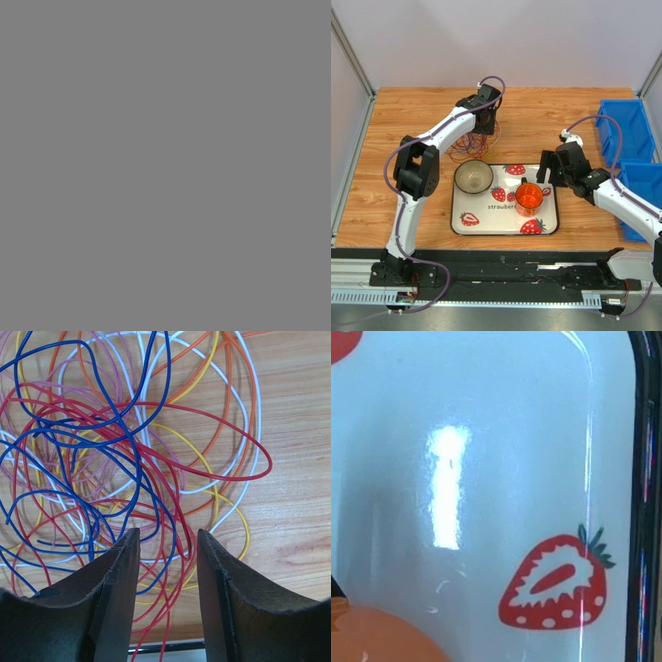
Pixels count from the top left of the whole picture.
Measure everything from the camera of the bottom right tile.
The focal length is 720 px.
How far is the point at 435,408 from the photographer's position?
0.778 ft

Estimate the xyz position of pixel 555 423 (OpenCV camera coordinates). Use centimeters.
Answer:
(1.9, -2.3, 22.7)

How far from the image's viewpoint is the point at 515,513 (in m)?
0.234

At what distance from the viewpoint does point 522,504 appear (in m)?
0.233

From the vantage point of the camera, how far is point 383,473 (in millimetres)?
244

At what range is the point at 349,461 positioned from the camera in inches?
9.73

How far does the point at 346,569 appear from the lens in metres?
0.251

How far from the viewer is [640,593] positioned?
21.3 cm

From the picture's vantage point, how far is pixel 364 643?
0.683ft

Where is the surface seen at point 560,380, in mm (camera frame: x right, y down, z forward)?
(20, -36, 224)
